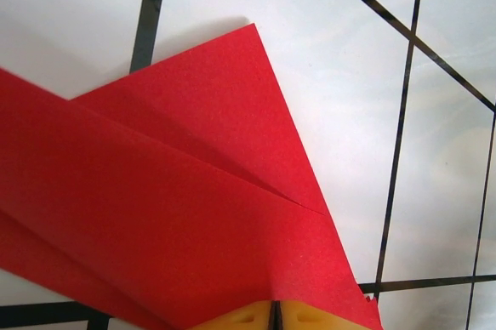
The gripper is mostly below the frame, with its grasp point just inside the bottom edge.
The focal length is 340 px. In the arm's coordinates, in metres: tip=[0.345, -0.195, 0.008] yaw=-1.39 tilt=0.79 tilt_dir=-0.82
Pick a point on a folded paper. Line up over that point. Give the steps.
Folded paper: at (170, 216)
Going straight down, the gripper lands at: (269, 311)
Error right in the picture ≈ -0.031 m
Error up in the picture ≈ 0.031 m
Picture right, in the arm's axes = (cos(yaw), sin(yaw)) = (cos(-1.39), sin(-1.39)) = (0.180, -0.984)
Picture up, in the arm's axes = (-sin(yaw), cos(yaw)) = (0.984, 0.180)
Move = error right × picture right + error up × picture up = -0.031 × (0.180, -0.984) + 0.031 × (0.984, 0.180) = (0.025, 0.036) m
New position = tip + move = (0.345, -0.195) + (0.025, 0.036) = (0.370, -0.159) m
Length of the move = √(0.025² + 0.036²) = 0.044 m
Already lined up (within 0.02 m)? 0.044 ≥ 0.02, so no
